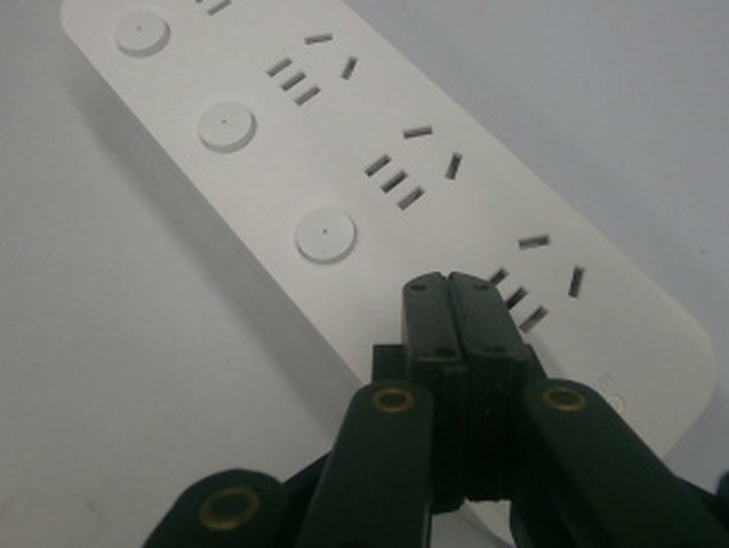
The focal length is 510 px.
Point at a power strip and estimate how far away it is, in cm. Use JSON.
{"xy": [369, 194], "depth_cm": 12.9}
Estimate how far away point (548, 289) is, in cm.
11.9
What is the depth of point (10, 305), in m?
0.15
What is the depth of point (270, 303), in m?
0.15
